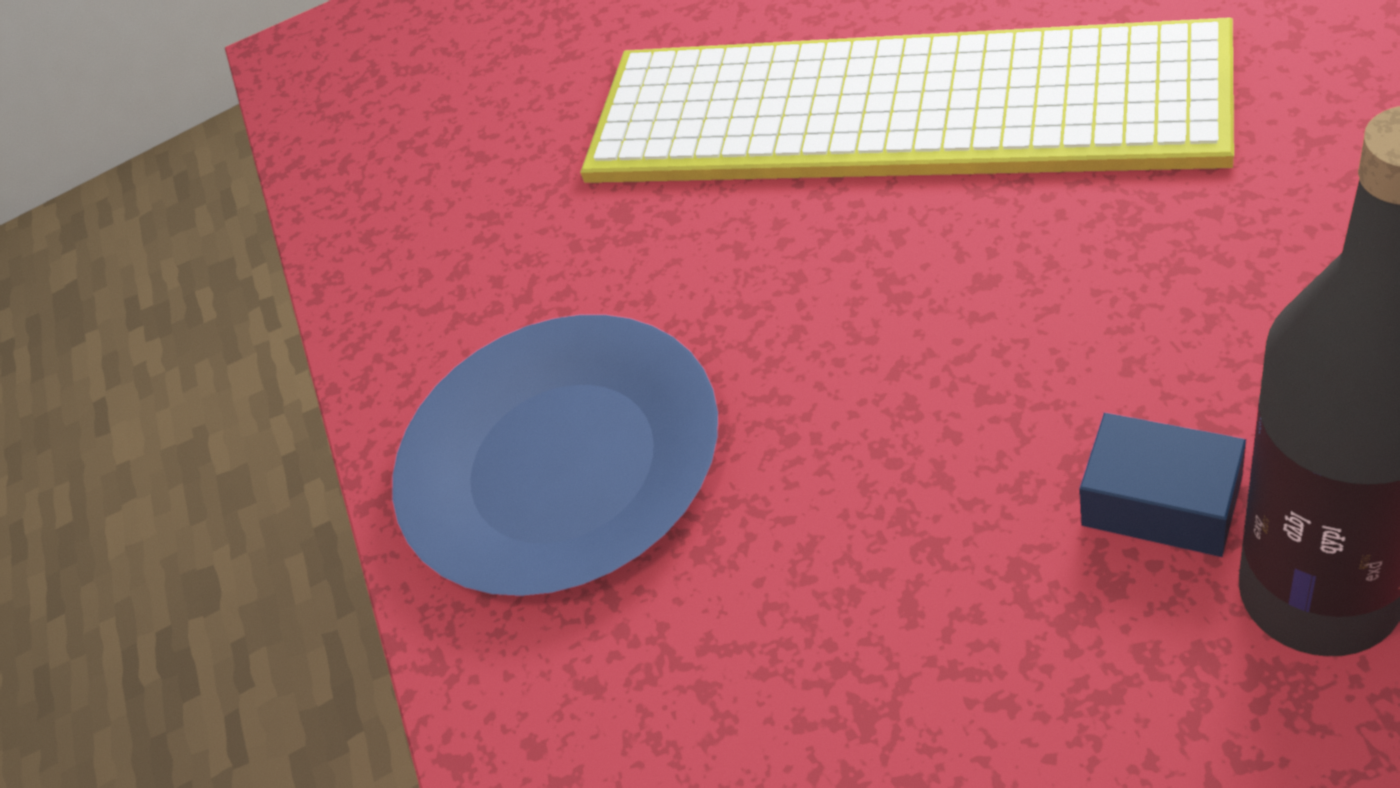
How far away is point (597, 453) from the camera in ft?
2.784

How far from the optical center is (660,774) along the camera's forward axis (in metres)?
0.717

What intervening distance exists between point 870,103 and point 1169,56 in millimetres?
196

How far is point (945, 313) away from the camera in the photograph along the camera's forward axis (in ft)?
2.807

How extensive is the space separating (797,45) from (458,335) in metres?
0.324

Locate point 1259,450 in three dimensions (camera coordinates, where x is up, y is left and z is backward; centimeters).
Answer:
(-2.4, -23.9, -60.0)

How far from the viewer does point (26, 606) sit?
82.23 inches

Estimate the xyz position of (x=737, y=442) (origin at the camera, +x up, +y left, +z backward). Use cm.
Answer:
(-2.9, -2.2, -83.4)

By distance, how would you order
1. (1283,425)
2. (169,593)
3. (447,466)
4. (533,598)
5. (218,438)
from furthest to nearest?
(218,438)
(169,593)
(447,466)
(533,598)
(1283,425)

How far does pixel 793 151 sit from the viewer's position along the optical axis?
3.117 ft

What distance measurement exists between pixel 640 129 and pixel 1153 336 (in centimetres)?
39.2

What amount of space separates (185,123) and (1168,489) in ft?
8.007

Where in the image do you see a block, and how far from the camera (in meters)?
(1162, 483), 0.707 meters

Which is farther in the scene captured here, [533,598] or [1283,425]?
[533,598]

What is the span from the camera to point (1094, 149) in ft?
2.918

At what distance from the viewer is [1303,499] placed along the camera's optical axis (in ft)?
1.916

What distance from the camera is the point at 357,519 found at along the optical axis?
34.15 inches

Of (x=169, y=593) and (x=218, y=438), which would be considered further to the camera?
(x=218, y=438)
